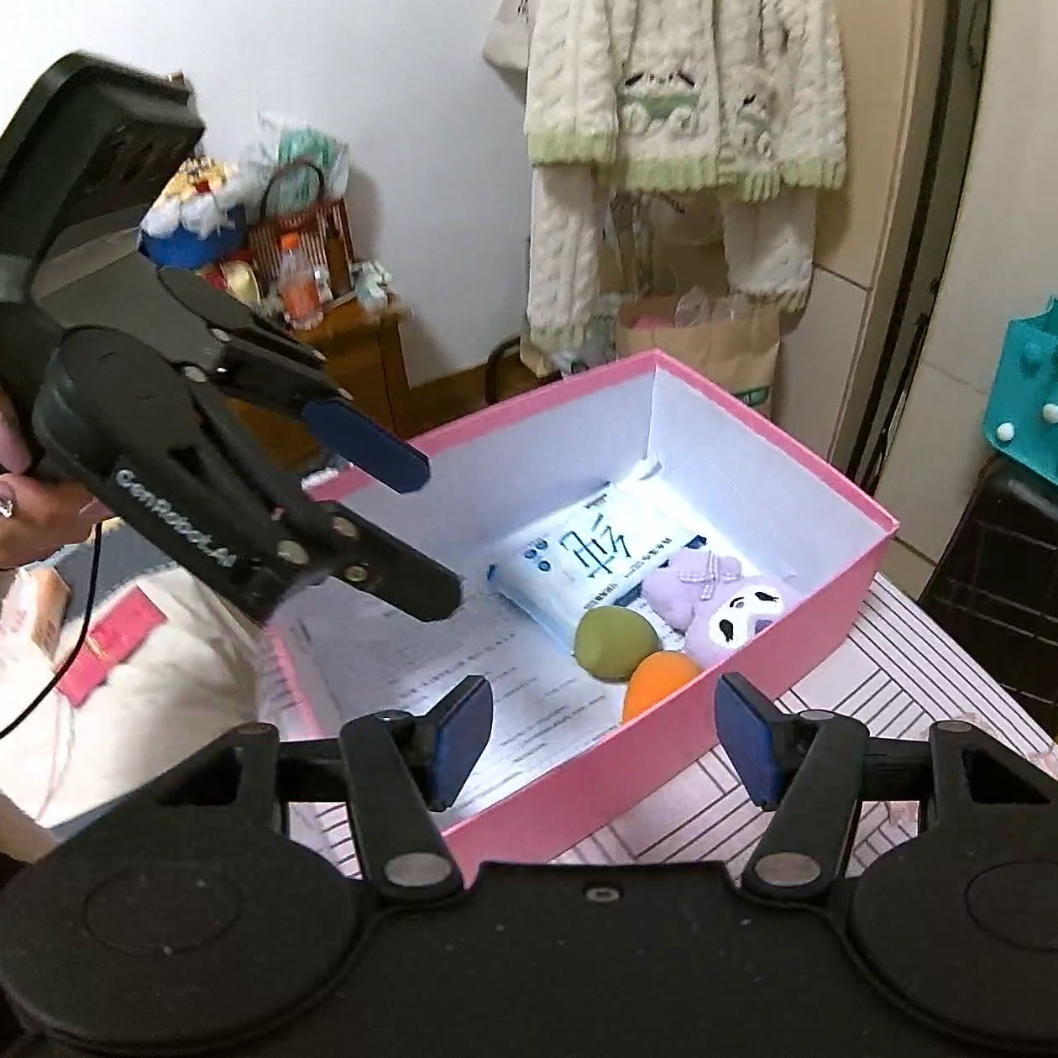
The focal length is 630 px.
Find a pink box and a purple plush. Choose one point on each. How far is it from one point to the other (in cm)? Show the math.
Pink box: at (542, 449), depth ~ 39.9 cm
Purple plush: at (692, 578), depth ~ 37.1 cm
Offset across the image ~ 12.3 cm
Depth offset = 39.9 - 37.1 = 2.8 cm
Straight-line distance = sqrt(offset across the image**2 + depth offset**2) = sqrt(12.3**2 + 2.8**2) = 12.6 cm
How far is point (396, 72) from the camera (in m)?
1.001
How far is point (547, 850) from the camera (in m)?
0.268
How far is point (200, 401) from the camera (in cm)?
13.9
